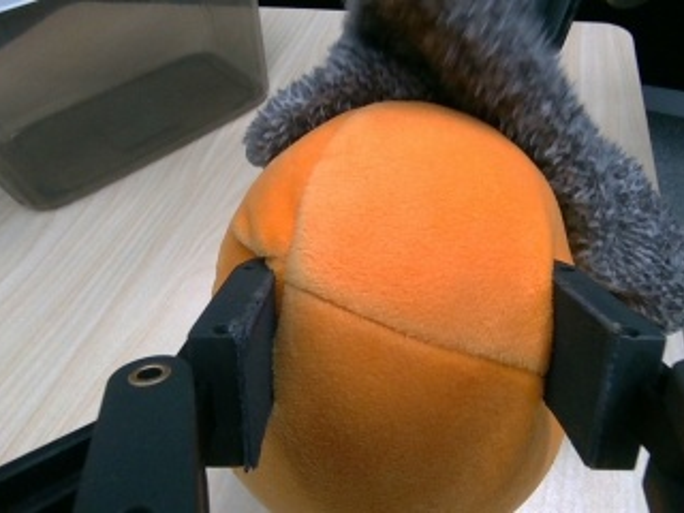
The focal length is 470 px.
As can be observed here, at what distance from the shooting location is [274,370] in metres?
0.087

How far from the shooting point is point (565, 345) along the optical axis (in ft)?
0.262

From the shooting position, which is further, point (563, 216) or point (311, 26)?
point (311, 26)

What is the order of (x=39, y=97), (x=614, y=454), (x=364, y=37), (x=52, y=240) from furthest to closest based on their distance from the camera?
(x=52, y=240) > (x=39, y=97) > (x=364, y=37) > (x=614, y=454)

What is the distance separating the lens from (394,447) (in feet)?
0.271

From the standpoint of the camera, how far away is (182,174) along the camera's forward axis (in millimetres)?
323

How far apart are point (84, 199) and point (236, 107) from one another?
12.6 centimetres

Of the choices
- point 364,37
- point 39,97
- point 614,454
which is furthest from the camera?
point 39,97

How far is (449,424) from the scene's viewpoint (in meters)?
0.082

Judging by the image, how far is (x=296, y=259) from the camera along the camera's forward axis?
8.4 centimetres

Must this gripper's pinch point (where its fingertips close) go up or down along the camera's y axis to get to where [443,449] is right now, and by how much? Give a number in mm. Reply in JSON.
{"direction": "down", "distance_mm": 27}

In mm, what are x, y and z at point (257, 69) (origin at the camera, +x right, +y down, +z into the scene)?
(-63, -140, 350)

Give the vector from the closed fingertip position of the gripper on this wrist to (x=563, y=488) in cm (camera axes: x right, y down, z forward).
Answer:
(7.3, 8.4, 6.5)

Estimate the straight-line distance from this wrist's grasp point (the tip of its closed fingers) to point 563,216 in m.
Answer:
0.049

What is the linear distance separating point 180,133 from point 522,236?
30.6 cm

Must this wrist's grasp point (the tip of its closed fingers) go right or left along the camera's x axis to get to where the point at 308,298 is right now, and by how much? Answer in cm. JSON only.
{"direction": "left", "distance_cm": 2.0}

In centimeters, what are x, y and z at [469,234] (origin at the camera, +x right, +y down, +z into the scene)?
(2.3, -0.4, 8.3)

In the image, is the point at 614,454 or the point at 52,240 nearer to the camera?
the point at 614,454

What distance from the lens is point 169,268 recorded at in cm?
27.1

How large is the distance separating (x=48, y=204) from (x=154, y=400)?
30.4cm

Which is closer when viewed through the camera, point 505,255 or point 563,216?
point 505,255

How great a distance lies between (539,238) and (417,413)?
0.039 meters

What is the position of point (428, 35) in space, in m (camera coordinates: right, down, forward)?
(0.020, -0.051, 0.105)

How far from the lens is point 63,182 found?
0.308 metres

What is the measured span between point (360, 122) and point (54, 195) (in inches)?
11.34

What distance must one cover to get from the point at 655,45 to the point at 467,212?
127.8cm

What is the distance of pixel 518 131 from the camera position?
0.111 m
